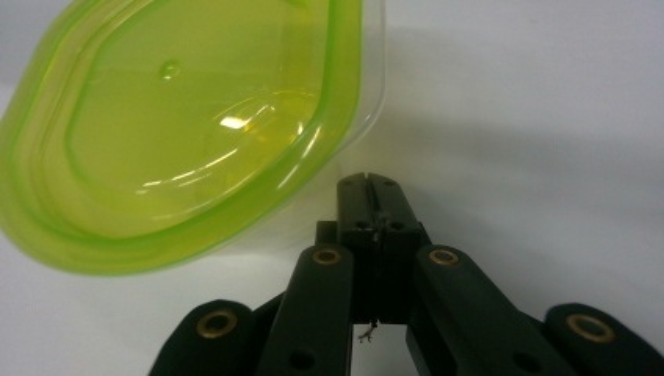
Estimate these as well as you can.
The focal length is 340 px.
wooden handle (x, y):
Can't see any wooden handle
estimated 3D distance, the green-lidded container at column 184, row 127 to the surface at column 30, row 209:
0.088m
